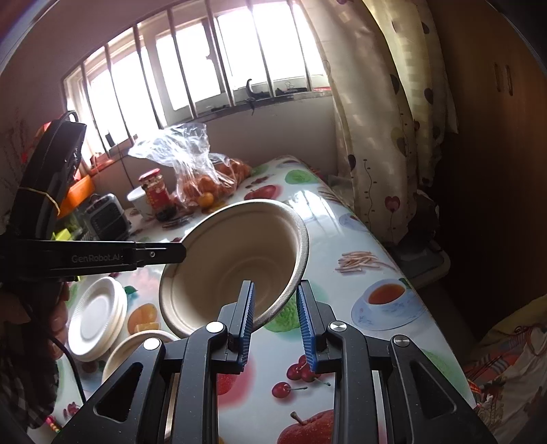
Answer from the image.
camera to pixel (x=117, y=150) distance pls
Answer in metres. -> Somewhere near 0.63 m.
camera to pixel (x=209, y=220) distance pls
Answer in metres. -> Somewhere near 0.20 m.
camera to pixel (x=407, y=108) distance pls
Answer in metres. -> Somewhere near 0.39 m.
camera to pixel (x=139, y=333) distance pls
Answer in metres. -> Somewhere near 0.18 m.
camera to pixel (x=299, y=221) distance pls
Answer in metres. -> Somewhere near 0.15 m.
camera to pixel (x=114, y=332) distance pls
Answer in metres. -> Somewhere near 0.23 m.
